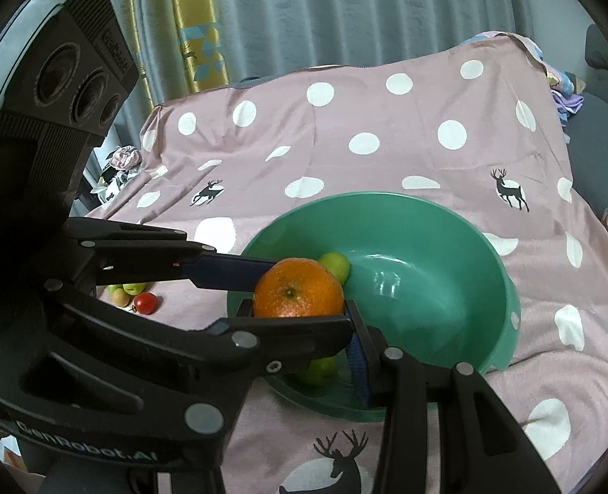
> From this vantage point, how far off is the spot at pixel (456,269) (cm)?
Roughly 19.7cm.
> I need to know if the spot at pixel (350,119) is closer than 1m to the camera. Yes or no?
Yes.
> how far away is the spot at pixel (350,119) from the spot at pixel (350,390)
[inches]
Roughly 21.6in.
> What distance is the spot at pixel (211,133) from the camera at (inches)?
Roughly 23.6in.
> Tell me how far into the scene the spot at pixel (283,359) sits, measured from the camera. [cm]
Roughly 6.8cm.
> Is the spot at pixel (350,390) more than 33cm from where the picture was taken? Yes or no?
No.
